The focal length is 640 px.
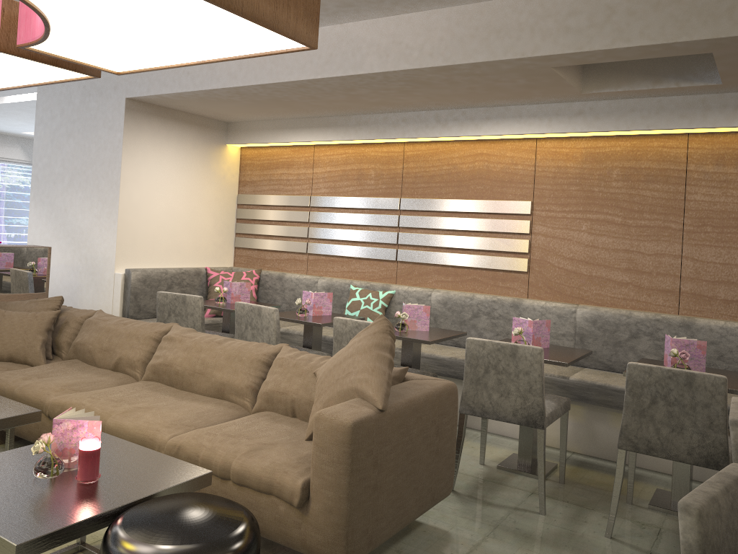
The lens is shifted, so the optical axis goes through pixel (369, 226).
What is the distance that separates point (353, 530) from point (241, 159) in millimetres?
4408

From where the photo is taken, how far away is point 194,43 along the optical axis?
93.4 inches

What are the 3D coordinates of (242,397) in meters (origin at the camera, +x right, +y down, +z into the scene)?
(-0.59, 0.80, 2.98)

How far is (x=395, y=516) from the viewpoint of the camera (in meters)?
2.33

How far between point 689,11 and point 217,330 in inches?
157

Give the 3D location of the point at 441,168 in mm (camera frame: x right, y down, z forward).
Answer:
(557, -449, 4901)

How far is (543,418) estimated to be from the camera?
9.67ft

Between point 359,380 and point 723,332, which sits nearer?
point 359,380

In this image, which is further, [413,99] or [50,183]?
[50,183]

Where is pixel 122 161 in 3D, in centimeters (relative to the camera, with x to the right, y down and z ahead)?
(-192, -51, 497)

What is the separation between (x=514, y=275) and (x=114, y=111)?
3.33m

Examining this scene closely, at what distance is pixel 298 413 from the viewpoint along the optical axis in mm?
2781

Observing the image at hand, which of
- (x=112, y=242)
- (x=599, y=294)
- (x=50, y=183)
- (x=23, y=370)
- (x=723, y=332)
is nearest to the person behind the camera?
(x=23, y=370)

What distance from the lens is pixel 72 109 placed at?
534 cm

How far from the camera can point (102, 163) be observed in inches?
201

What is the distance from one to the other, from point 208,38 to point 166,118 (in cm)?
321

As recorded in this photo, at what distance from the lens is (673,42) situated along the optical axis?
9.44ft

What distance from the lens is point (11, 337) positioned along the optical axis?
3.59 metres

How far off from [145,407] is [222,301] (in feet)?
6.03

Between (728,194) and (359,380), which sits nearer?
(359,380)

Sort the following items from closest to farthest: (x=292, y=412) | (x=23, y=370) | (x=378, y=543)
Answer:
(x=378, y=543)
(x=292, y=412)
(x=23, y=370)

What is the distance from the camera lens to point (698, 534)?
1.20m

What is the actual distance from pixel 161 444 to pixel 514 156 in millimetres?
3096
